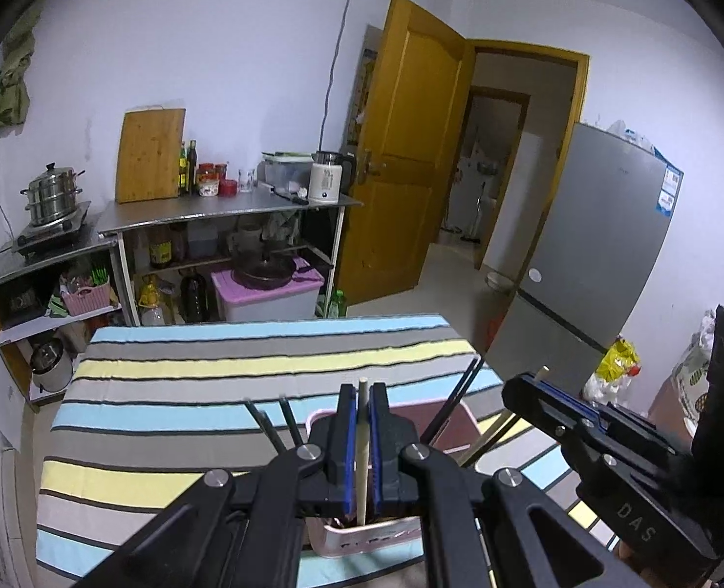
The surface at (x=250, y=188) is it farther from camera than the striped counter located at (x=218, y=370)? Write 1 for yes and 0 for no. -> 1
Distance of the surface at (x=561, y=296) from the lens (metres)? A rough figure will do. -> Approx. 1.00 metres
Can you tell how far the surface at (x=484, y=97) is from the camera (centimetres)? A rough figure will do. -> Approx. 264 centimetres
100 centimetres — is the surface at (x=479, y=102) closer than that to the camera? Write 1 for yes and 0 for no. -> 0
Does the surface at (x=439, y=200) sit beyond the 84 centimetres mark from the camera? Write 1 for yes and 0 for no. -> 1
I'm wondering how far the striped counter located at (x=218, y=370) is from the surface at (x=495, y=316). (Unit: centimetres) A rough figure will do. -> Approx. 224 centimetres
